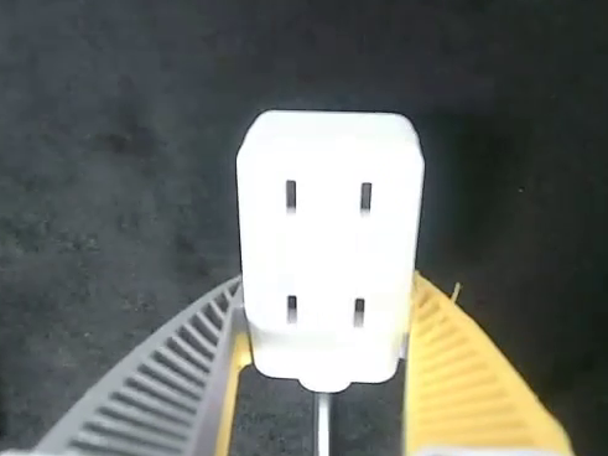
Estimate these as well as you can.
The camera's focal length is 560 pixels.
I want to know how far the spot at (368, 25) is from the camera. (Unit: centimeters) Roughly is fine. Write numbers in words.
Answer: twelve centimetres
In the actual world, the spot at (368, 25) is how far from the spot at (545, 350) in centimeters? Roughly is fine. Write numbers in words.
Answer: nine centimetres
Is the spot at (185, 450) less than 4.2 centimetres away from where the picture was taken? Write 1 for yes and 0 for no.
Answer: 0
